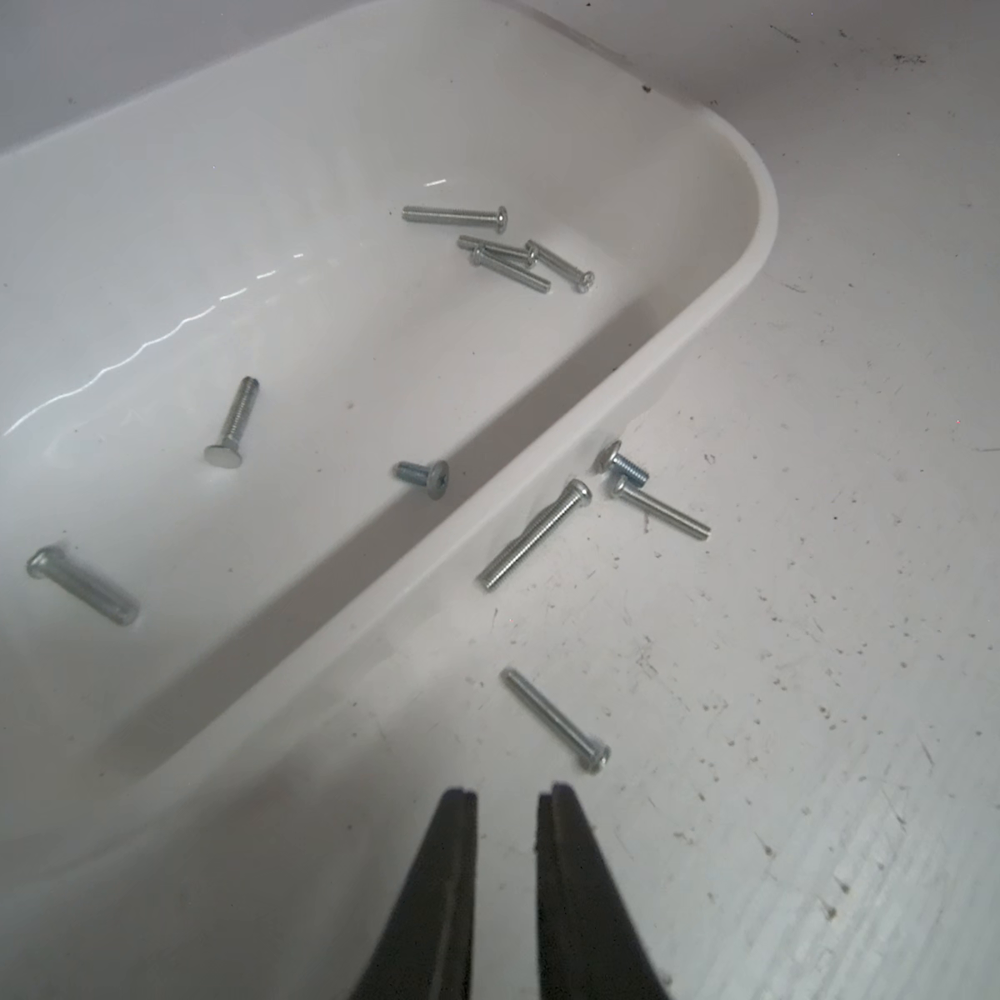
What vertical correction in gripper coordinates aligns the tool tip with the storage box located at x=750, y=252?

7.4 cm up

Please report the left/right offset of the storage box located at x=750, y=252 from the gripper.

6.1 cm to the right

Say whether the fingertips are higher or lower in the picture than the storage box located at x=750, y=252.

lower

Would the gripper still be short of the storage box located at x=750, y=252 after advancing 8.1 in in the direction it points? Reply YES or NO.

NO

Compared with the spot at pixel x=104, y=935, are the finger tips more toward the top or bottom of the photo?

top

